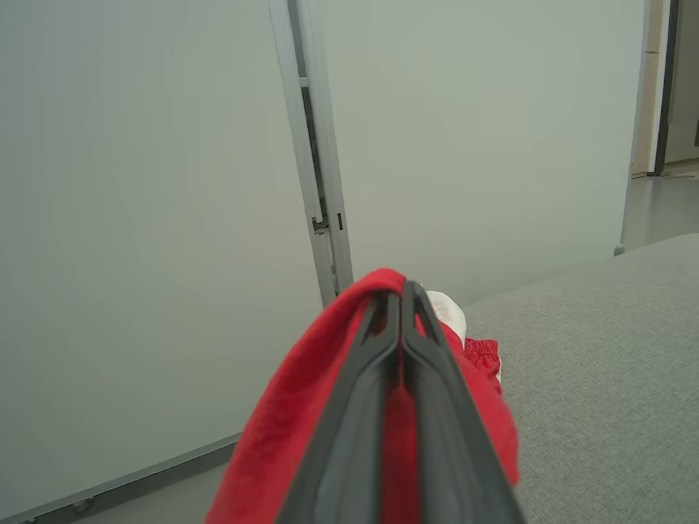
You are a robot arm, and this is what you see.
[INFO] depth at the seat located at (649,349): 0.376m
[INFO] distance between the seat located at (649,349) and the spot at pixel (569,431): 0.182m
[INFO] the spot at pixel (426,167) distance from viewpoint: 0.782m
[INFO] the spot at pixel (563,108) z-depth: 0.870m
